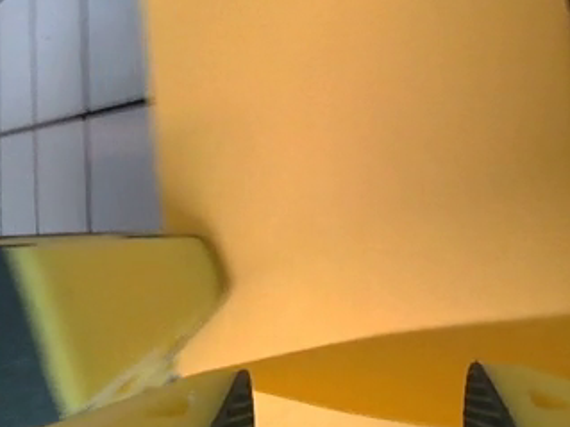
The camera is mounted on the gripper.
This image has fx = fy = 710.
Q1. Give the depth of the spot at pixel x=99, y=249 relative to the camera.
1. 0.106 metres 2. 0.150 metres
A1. 2

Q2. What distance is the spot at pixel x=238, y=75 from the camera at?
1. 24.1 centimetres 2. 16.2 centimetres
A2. 2

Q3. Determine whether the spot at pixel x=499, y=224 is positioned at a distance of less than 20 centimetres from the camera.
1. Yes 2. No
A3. 1

